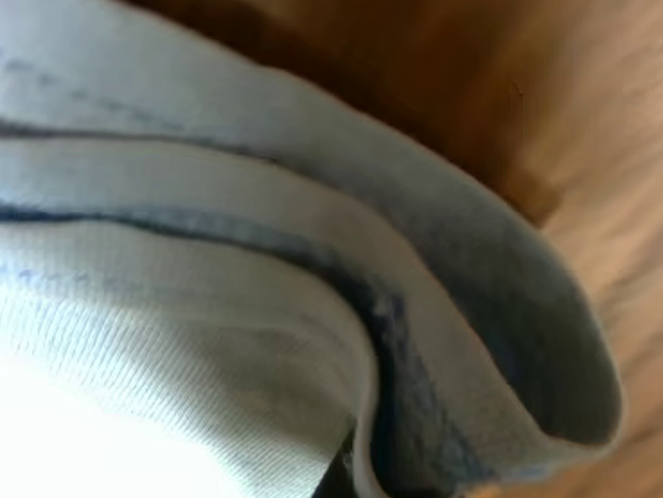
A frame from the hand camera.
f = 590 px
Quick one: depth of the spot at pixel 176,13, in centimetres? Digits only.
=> 6.1
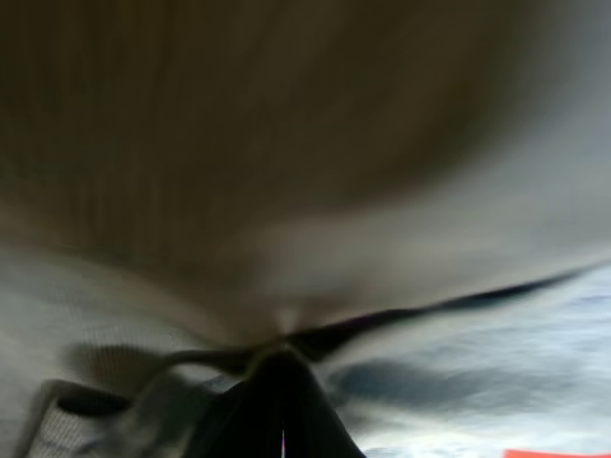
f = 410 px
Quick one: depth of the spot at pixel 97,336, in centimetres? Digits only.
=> 8.8
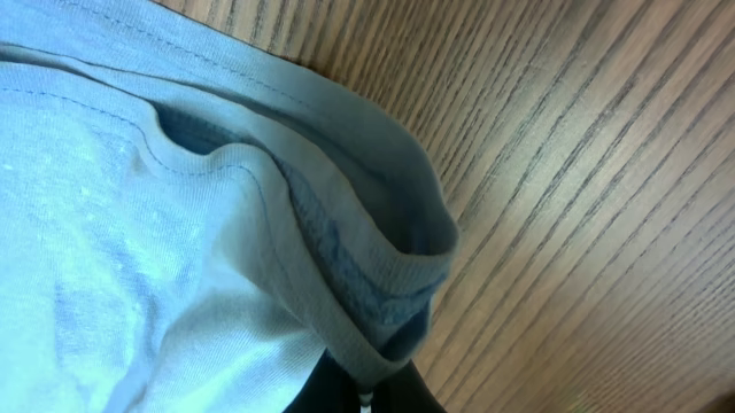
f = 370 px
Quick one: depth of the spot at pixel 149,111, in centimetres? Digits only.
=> 11.9
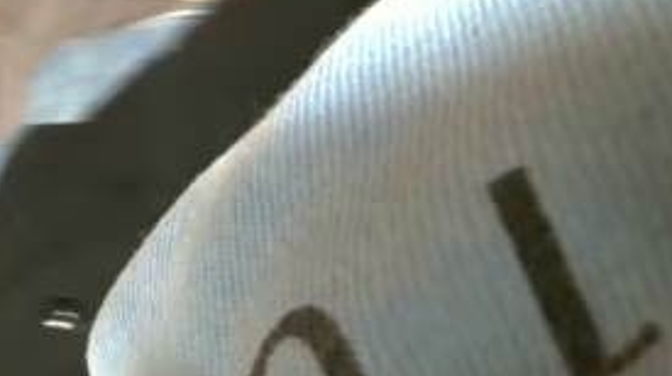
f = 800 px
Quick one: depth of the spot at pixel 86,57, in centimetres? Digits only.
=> 34.6
